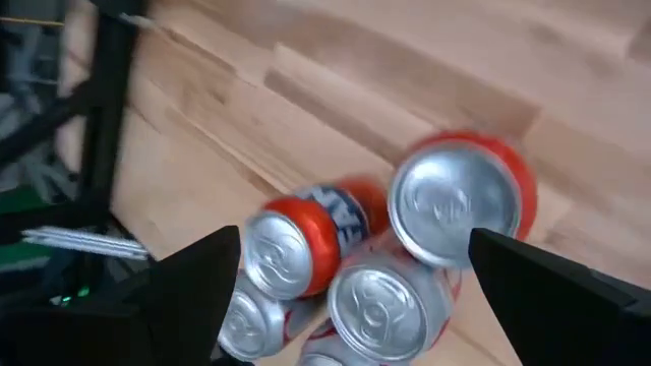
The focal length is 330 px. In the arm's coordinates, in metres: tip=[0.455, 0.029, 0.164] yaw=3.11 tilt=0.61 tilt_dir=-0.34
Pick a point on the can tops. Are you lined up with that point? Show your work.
Can tops: at (463, 198)
Spot straight below the gripper: (413, 209)
Offset right in the picture: about 0.021 m
Offset up in the picture: about 0.008 m
Picture right, in the arm's axes = (cos(yaw), sin(yaw)) = (cos(3.11), sin(3.11)) = (-1.000, 0.032)
Picture up, in the arm's axes = (-sin(yaw), cos(yaw)) = (-0.032, -1.000)
Move = offset right * picture right + offset up * picture up = 0.021 * (-1.000, 0.032) + 0.008 * (-0.032, -1.000) = (-0.021, -0.007) m
Target = tip + move = (0.455, 0.029) + (-0.021, -0.007) = (0.434, 0.022) m
Distance to move = sqrt((-0.021)^2 + (-0.007)^2) = 0.022 m
Lined up (within 0.02 m)? 0.022 >= 0.02, so no
